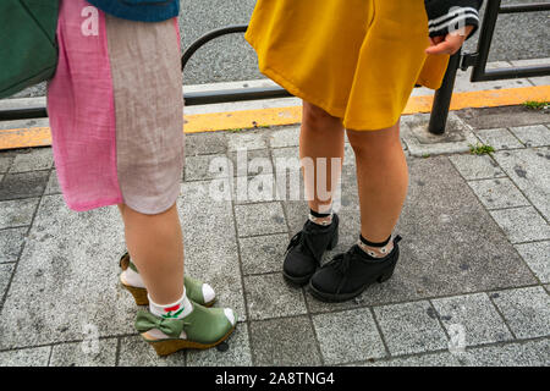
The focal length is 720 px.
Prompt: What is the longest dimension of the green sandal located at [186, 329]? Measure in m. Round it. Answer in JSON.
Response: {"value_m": 0.23}

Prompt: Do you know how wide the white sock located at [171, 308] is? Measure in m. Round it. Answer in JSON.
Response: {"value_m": 0.07}

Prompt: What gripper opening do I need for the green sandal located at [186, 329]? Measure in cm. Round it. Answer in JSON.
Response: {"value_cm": 11}

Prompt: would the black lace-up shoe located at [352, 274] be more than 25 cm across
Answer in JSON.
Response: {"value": false}

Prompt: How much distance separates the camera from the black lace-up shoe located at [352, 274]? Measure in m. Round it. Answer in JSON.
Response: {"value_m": 1.84}

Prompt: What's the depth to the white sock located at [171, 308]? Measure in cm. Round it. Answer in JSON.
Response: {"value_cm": 165}

